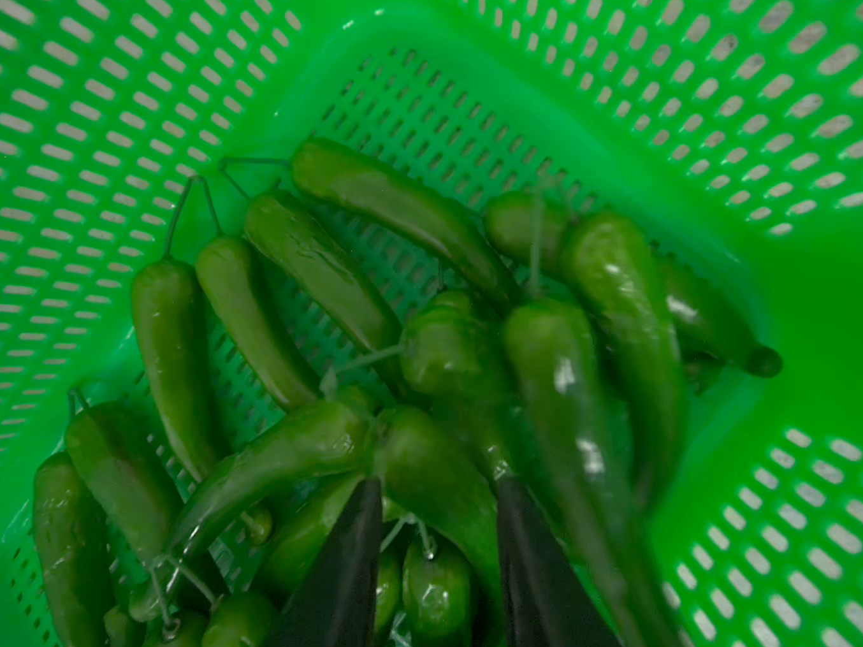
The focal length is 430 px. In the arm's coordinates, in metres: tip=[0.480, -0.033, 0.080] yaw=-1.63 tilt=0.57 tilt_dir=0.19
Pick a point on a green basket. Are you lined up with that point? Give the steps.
Green basket: pixel (773, 69)
Spot straight below the gripper: (453, 475)
Error right in the picture ≈ 0.072 m
Error up in the picture ≈ 0.089 m
Picture right, in the arm's axes = (cos(yaw), sin(yaw)) = (cos(-1.63), sin(-1.63)) = (-0.059, -0.998)
Picture up, in the arm's axes = (-sin(yaw), cos(yaw)) = (0.998, -0.059)
Move = error right × picture right + error up × picture up = 0.072 × (-0.059, -0.998) + 0.089 × (0.998, -0.059) = (0.085, -0.077) m
Target = tip + move = (0.480, -0.033) + (0.085, -0.077) = (0.565, -0.110) m
Distance to move = √(0.085² + (-0.077)²) = 0.115 m
Lined up (within 0.02 m)? 0.115 ≥ 0.02, so no
